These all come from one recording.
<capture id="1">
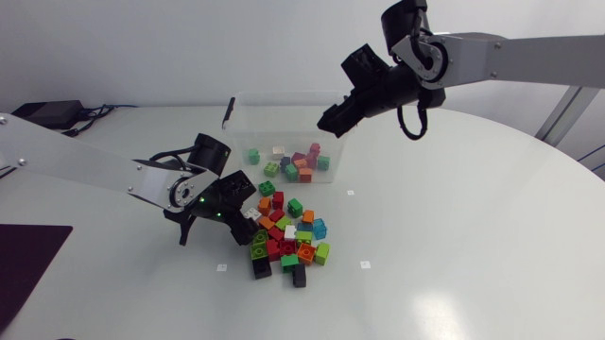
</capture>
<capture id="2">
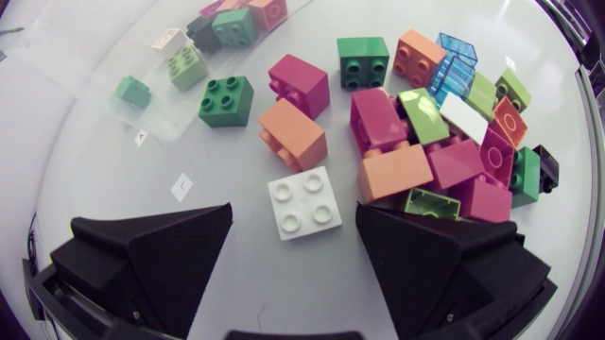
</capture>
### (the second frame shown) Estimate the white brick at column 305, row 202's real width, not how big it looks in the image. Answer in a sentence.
The real width of the white brick at column 305, row 202 is roughly 1.2 inches.

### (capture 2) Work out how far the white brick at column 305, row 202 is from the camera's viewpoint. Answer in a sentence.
The range from the camera to the white brick at column 305, row 202 is 4.1 inches.

